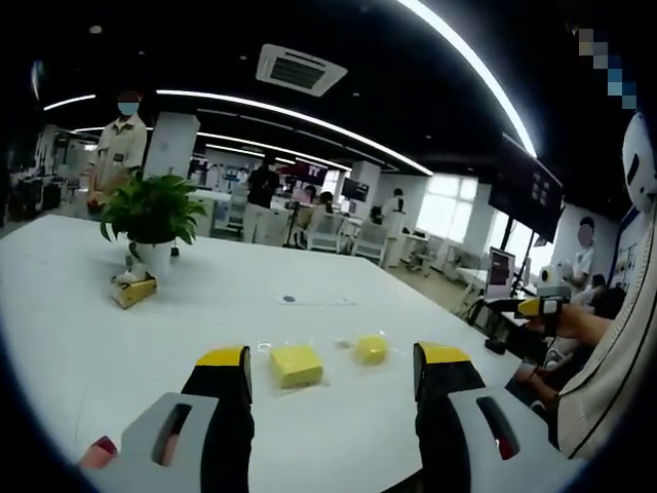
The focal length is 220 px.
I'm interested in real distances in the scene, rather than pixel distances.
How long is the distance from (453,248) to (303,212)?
144.90 inches

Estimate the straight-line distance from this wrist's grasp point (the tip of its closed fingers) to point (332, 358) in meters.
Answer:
0.395

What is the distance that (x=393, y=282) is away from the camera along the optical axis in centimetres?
112.8

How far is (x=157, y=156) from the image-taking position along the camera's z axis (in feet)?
12.131

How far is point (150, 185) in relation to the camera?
0.413m

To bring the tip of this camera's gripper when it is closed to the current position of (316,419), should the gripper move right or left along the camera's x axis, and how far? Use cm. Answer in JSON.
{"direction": "left", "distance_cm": 2.5}

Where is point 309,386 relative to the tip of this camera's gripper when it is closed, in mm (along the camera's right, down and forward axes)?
(-42, 221, 233)

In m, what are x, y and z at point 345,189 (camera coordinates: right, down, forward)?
(0.237, -1.063, 3.936)

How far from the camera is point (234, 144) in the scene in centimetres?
553.6

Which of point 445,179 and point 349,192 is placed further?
point 445,179

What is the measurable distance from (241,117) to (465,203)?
619.9 centimetres

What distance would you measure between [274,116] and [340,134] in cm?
178.9

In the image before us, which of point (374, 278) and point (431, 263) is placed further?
point (431, 263)

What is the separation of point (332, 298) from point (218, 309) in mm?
409

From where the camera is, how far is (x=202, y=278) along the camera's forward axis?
2.088 ft

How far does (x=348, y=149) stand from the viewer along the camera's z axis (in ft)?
19.642

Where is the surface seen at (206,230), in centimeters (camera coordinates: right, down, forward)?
(-189.3, -24.5, 287.8)

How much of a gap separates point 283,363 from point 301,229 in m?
2.957

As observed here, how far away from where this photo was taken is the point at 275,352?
0.381 m

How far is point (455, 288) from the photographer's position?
4.275 meters

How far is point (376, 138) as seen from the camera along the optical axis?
468.7 cm

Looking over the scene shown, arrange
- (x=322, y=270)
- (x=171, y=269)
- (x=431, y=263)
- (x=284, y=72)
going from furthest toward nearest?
(x=431, y=263) → (x=284, y=72) → (x=322, y=270) → (x=171, y=269)

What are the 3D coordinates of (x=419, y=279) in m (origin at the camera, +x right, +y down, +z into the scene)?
(1.798, 0.685, 4.228)

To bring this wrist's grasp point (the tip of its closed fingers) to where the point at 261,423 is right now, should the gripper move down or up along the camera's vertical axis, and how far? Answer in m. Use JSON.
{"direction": "down", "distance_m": 0.228}

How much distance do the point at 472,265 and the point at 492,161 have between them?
2360 millimetres

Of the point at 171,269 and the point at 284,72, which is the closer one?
the point at 171,269

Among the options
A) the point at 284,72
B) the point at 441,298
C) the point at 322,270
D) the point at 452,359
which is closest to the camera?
the point at 452,359
